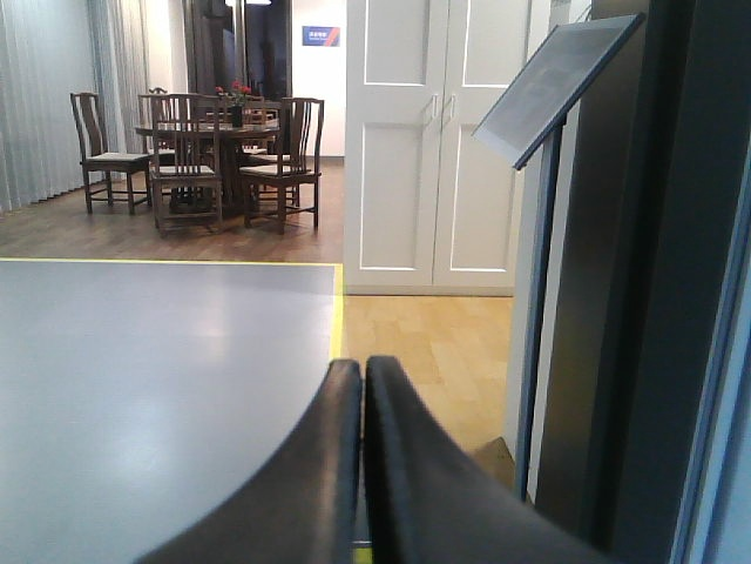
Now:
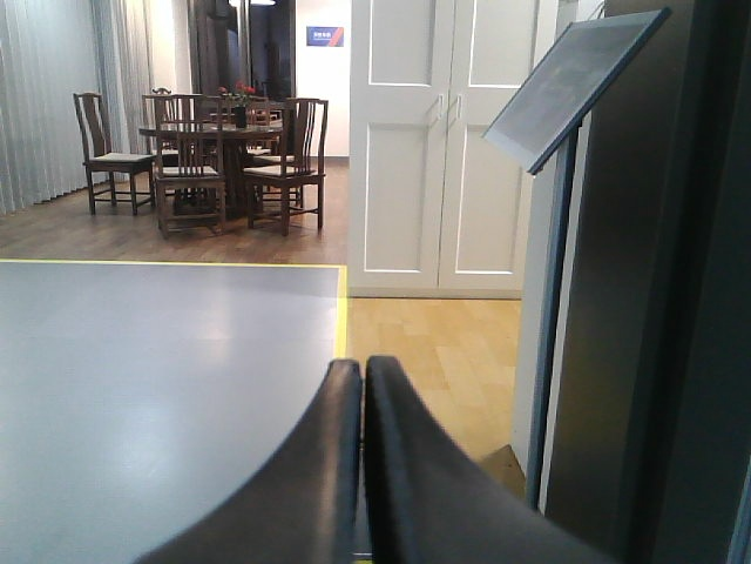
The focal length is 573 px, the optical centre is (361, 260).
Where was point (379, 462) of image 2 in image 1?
on the gripper
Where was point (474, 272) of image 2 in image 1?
[468, 269]
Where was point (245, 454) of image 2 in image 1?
[243, 447]
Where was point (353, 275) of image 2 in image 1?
[349, 273]
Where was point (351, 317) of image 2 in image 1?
[347, 314]
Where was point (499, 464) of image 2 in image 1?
[492, 456]
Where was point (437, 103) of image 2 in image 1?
[431, 103]
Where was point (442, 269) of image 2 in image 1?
[437, 267]
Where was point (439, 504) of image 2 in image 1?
on the gripper
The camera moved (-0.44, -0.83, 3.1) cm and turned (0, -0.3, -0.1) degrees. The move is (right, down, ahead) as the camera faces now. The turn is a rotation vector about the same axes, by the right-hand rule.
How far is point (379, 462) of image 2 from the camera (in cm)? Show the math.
Match in image 1: it moves with the camera, so can't triangulate
Depth: about 9.4 cm
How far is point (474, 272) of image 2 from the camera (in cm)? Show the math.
Match in image 1: (468, 269)
Lens distortion: small
Without the rotation = (468, 269) rotated by (0, 0.3, 0.1) degrees = (471, 269)
Disparity in x = 471 - 474 = -3 px, too small to triangulate
Depth: about 265.0 cm
